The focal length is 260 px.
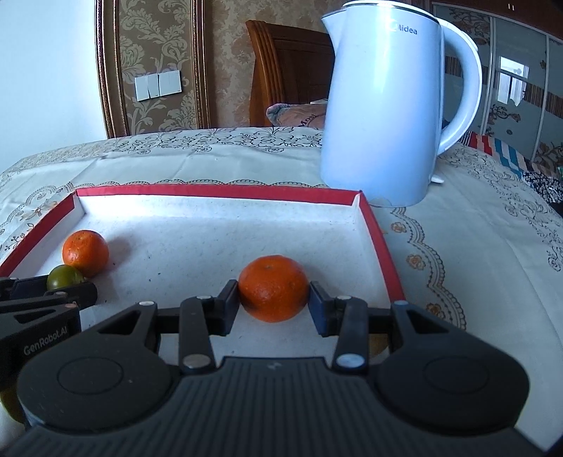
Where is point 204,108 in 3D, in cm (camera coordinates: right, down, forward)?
(-27.2, -45.6, 95.9)

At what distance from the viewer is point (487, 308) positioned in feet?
0.49

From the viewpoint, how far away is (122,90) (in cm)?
70.8

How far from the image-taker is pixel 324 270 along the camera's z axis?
0.633ft

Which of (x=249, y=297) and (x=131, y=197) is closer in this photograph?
(x=249, y=297)

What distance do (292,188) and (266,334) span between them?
13.0 centimetres

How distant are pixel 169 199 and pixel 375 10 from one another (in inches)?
11.31

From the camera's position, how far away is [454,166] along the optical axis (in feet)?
1.28

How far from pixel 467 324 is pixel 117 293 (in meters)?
0.27

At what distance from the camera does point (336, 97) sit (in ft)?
0.88

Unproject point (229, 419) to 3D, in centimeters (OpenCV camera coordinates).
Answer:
(-0.8, 3.7, 3.8)

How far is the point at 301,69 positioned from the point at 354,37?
102.9 centimetres

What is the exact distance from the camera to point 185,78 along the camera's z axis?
33.25 inches

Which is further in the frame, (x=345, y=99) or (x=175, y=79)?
(x=175, y=79)

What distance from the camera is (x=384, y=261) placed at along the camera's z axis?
0.544ft

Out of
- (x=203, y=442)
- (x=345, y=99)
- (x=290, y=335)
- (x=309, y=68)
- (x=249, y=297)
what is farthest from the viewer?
(x=309, y=68)

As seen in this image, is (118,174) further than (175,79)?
No

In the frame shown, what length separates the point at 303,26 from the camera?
1.10 metres

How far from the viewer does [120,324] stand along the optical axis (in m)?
0.07

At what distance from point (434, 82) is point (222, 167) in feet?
0.96

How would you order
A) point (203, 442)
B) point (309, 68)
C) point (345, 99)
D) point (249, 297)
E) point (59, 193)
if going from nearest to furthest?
point (203, 442) < point (249, 297) < point (345, 99) < point (59, 193) < point (309, 68)

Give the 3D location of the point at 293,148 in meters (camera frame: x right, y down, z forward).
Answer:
(0.034, -0.121, 0.418)

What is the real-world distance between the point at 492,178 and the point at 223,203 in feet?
1.60
